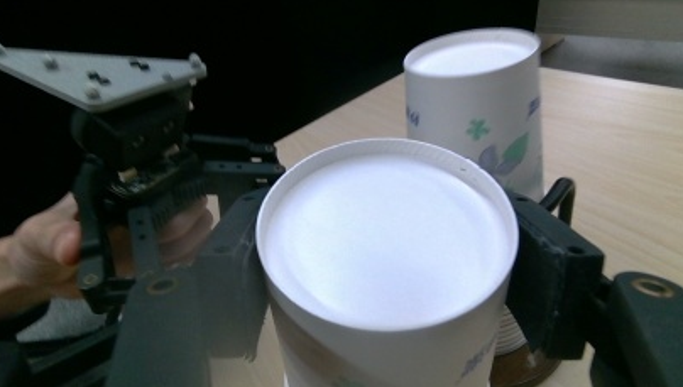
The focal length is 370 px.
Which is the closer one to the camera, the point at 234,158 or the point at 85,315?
the point at 234,158

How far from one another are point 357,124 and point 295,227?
45.6 centimetres

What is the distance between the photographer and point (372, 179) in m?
0.090

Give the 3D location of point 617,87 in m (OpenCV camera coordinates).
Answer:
(0.331, -0.128, 0.429)

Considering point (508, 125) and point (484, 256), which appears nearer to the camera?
point (484, 256)

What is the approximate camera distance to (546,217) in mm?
83

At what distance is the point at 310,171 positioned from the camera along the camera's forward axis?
91 mm

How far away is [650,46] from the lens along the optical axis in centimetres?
170.2

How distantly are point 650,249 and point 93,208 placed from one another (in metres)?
0.357

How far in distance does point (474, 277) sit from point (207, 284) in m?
0.051

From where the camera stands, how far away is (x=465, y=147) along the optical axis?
14.7 cm

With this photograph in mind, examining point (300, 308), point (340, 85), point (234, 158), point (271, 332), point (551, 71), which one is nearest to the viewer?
point (300, 308)

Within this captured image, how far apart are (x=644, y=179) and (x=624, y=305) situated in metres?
0.333

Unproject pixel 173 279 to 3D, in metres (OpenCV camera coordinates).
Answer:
(-0.030, 0.015, 0.066)

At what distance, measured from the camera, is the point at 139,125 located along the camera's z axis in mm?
180

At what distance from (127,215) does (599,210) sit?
0.343 meters

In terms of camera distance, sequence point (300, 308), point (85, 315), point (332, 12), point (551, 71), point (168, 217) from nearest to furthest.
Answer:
point (300, 308), point (168, 217), point (551, 71), point (332, 12), point (85, 315)

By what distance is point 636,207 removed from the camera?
29.2 centimetres

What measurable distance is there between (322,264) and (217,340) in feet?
0.082

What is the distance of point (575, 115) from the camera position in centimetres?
40.6

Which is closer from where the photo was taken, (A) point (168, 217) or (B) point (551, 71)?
(A) point (168, 217)

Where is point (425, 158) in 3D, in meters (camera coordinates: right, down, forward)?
(0.021, -0.009, 0.092)

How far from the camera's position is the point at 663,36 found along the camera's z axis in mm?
1267
